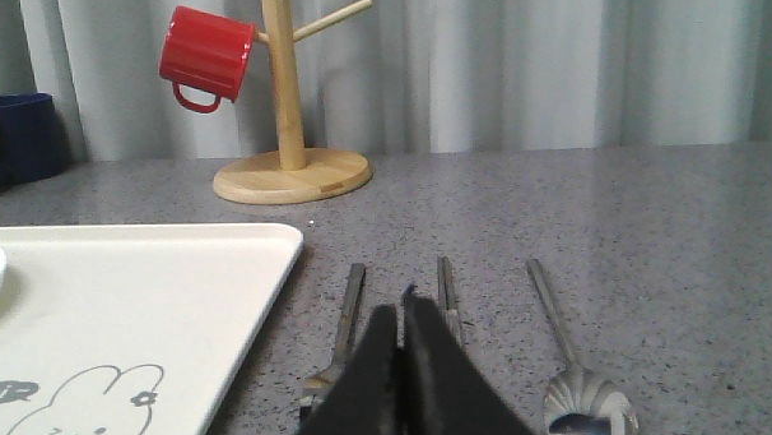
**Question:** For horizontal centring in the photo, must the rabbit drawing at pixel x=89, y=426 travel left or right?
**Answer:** right

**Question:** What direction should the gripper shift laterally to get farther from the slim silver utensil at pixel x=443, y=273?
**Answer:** left

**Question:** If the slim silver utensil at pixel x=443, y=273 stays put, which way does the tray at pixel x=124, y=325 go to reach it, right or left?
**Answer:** right

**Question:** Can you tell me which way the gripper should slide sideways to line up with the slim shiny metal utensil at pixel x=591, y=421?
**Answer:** right

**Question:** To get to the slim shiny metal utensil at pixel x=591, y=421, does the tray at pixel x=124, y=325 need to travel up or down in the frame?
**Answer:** down

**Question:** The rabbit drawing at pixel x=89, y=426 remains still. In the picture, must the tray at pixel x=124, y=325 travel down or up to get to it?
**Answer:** down

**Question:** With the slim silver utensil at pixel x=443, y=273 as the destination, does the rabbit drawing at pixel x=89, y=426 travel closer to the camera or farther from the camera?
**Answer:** farther

